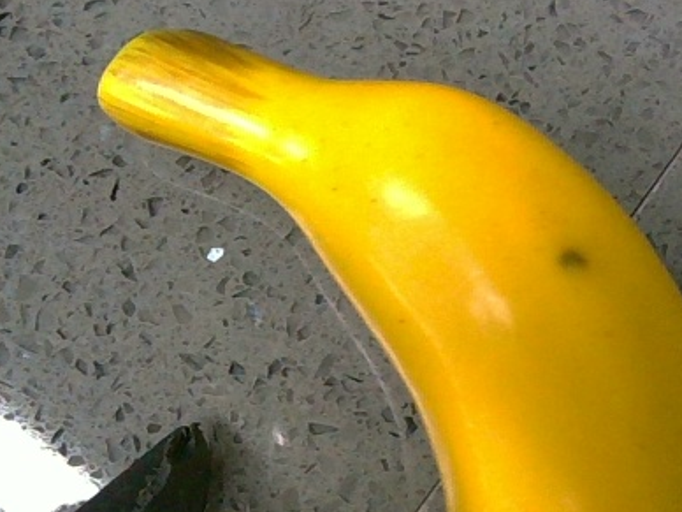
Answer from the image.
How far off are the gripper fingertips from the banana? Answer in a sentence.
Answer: The gap between the jaw tips and the banana is about 30 mm.
